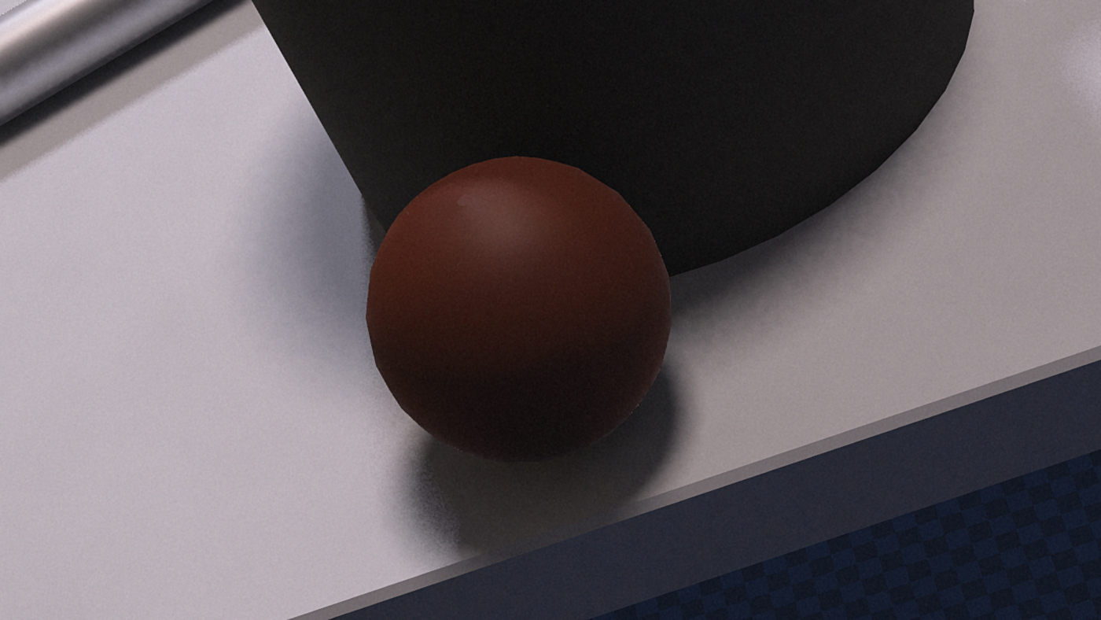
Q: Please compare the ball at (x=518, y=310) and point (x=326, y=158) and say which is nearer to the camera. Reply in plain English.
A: The nearer one is the ball at (x=518, y=310).
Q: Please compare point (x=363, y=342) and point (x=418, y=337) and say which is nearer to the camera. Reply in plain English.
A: The nearer one is point (x=418, y=337).
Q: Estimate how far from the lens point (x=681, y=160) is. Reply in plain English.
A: About 62.9 centimeters from the camera.
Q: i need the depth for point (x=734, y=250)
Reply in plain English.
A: Looks like 64.9 centimeters.
